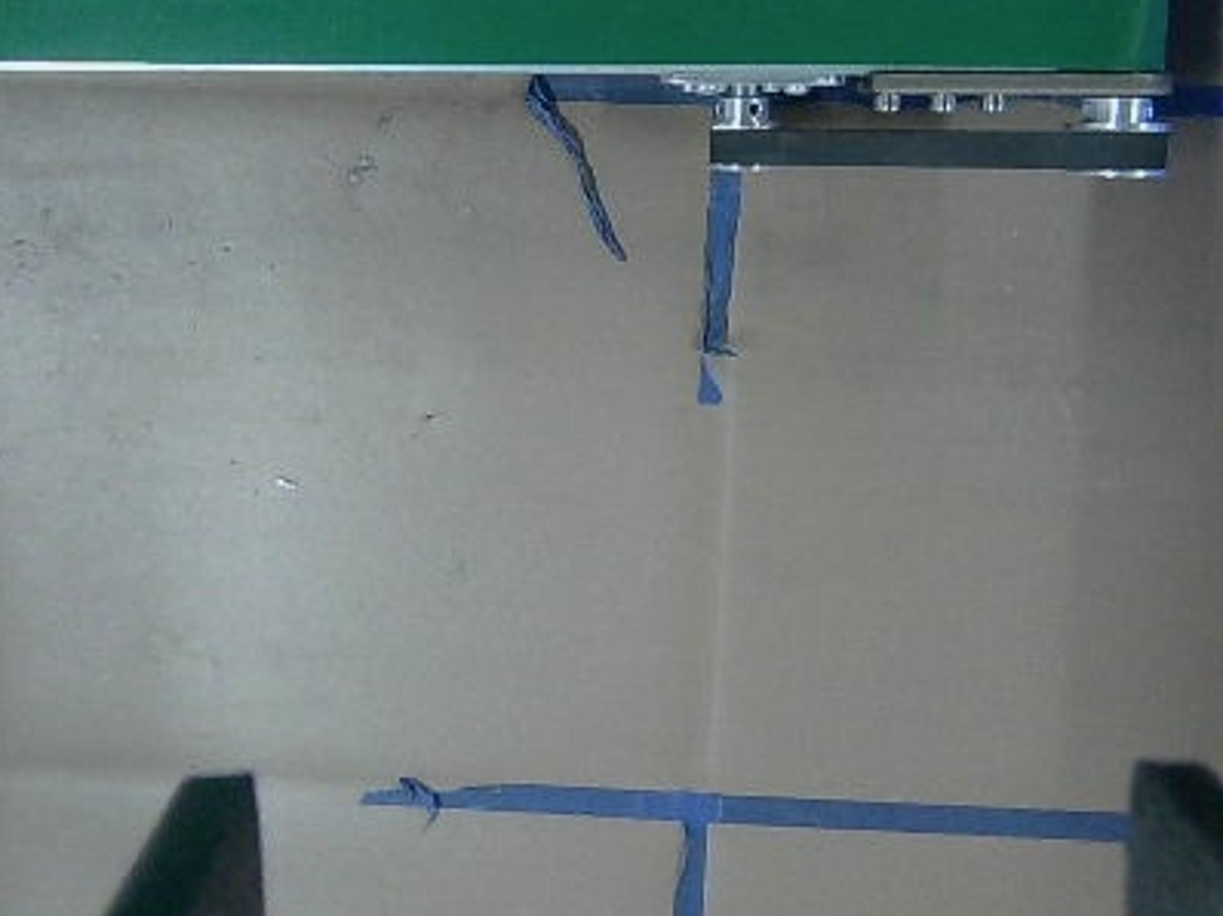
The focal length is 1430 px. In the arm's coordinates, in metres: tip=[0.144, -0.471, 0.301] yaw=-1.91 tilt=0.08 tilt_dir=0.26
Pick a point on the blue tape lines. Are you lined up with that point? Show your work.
Blue tape lines: at (702, 809)
Where the gripper would land: (664, 420)
Offset right in the picture: about 0.011 m
Offset up in the picture: about -0.132 m
Picture right, in the arm's axes = (cos(yaw), sin(yaw)) = (cos(-1.91), sin(-1.91)) = (-0.333, -0.943)
Picture up, in the arm's axes = (-sin(yaw), cos(yaw)) = (0.943, -0.333)
Move = offset right * picture right + offset up * picture up = 0.011 * (-0.333, -0.943) + (-0.132) * (0.943, -0.333) = (-0.128, 0.034) m
New position = tip + move = (0.144, -0.471) + (-0.128, 0.034) = (0.016, -0.437) m
Length of the move = sqrt((-0.128)^2 + 0.034^2) = 0.132 m
Lined up (within 0.02 m)? 0.132 >= 0.02, so no
